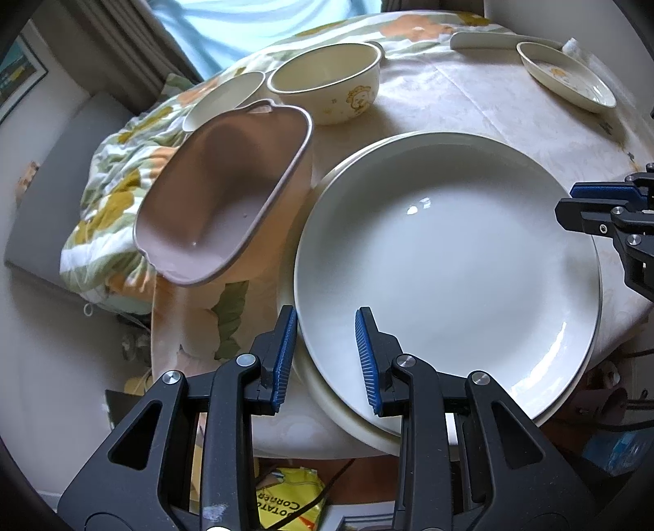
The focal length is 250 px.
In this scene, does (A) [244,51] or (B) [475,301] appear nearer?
(B) [475,301]

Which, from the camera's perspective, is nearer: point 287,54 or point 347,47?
point 347,47

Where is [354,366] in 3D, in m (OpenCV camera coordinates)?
(0.014, 0.056, 0.114)

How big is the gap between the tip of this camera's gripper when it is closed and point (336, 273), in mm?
26

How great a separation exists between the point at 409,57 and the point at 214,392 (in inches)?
15.97

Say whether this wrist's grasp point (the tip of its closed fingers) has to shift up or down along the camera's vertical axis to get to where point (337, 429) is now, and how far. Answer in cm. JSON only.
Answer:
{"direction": "down", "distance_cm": 8.3}

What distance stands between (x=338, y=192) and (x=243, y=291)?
11.4cm

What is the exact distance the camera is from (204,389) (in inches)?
2.60

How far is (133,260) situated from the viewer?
52.9cm

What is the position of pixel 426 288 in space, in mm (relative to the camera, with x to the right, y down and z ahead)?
(60, 22, 141)

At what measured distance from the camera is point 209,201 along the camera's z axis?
0.245m

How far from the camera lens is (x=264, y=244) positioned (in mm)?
153

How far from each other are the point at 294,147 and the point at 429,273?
144 millimetres

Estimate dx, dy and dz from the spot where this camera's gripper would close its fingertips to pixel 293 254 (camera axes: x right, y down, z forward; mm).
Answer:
(-18, -33, 9)

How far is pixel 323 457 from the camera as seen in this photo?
0.132m

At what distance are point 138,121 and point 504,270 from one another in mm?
1379

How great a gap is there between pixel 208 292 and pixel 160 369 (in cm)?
9.2

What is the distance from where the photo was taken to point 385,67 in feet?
0.876

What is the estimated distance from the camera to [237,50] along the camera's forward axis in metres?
1.029

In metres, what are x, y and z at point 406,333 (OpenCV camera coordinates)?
(0.045, 0.046, 0.132)

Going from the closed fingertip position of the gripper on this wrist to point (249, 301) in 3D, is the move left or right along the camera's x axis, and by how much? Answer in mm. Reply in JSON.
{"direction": "left", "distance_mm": 62}

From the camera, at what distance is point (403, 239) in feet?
0.513

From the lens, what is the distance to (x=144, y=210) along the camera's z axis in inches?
7.59

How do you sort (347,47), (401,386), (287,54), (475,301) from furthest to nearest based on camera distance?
1. (287,54)
2. (347,47)
3. (475,301)
4. (401,386)

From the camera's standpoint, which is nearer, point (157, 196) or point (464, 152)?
point (464, 152)

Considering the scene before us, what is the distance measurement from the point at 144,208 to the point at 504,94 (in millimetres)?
413

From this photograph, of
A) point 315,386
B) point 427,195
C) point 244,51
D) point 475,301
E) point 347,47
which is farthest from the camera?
point 244,51
